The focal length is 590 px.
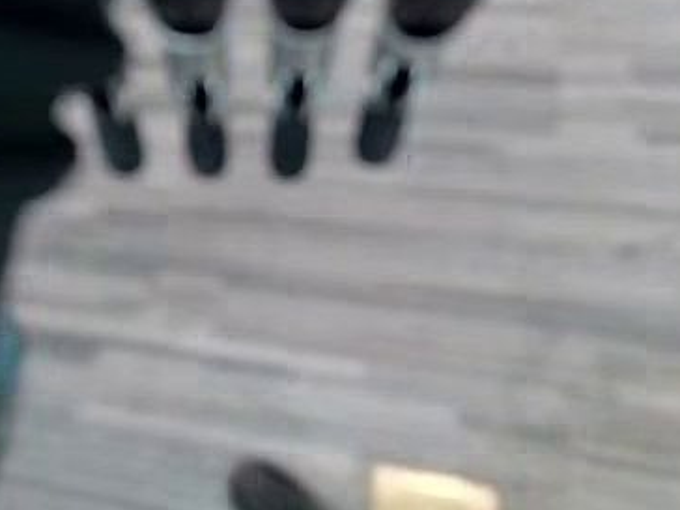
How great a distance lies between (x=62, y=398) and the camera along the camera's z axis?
25.45 inches

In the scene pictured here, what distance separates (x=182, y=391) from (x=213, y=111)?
55.3 centimetres

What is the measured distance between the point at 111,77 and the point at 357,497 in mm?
603

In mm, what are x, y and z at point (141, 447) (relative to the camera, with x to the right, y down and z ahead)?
(-220, 213, 624)

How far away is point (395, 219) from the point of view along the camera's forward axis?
2.260ft

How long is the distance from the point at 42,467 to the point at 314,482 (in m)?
0.306

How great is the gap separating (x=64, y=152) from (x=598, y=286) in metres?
0.661

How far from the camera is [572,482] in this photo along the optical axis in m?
0.605

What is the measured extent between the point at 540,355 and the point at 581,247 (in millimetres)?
126

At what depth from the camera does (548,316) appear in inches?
25.64

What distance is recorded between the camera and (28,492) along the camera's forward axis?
609 mm

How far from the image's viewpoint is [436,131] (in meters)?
0.714

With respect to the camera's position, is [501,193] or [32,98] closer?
[32,98]

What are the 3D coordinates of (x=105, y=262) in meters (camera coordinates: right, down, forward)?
(-0.290, 0.009, 0.698)

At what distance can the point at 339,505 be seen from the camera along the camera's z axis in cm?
60.4

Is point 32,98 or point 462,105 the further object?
point 462,105

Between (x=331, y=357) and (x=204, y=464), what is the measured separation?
18.0 cm

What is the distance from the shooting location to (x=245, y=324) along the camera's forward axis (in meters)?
0.668

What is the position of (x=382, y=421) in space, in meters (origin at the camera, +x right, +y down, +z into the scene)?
(0.043, 0.175, 0.626)

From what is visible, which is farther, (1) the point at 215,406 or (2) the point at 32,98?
(1) the point at 215,406

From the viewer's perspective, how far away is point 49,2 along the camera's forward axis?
5.7 cm
